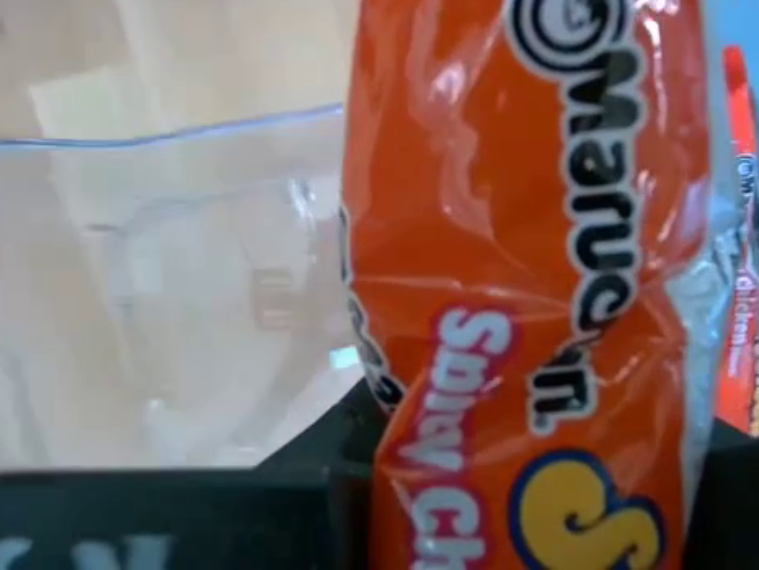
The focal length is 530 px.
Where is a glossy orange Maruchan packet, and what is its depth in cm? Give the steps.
Position in the image: (536, 278)
Endpoints: (343, 276), (722, 276)
Apparent span = 722 - 343 = 379 px
Actual span ~ 4.5 cm
Depth = focal length * actual span / apparent span = 530 * 4.5 / 379 = 6.3 cm
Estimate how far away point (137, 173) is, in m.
0.24
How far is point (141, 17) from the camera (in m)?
0.24
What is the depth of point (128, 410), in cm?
24.2
